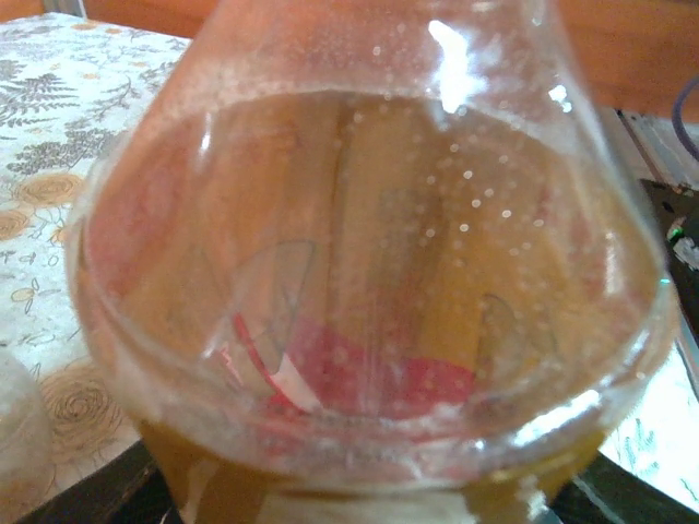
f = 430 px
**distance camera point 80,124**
It's roughly 341 mm from the lens.

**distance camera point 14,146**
It's roughly 306 mm from the lens.

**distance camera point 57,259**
It's roughly 226 mm from the lens.

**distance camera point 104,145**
It's roughly 321 mm from the lens.

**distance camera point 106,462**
It's roughly 152 mm from the lens.

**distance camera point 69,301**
It's roughly 205 mm from the lens.

